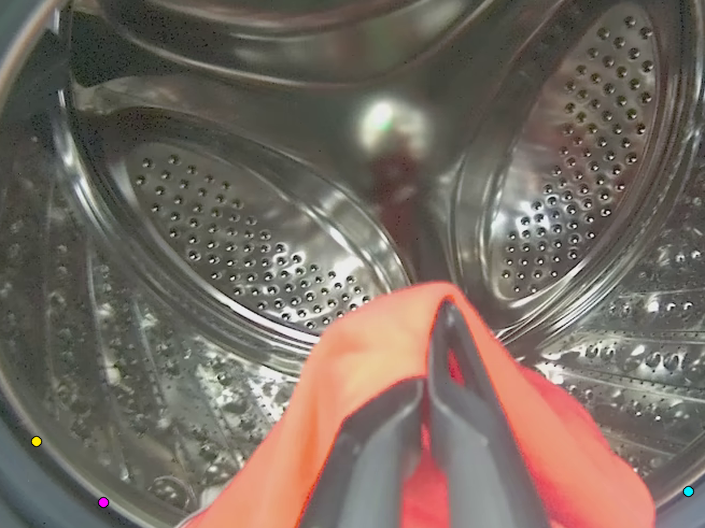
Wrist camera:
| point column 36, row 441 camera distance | 209 mm. |
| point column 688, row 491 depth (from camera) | 240 mm. |
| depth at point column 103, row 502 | 233 mm. |
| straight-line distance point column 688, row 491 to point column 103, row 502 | 272 mm. |
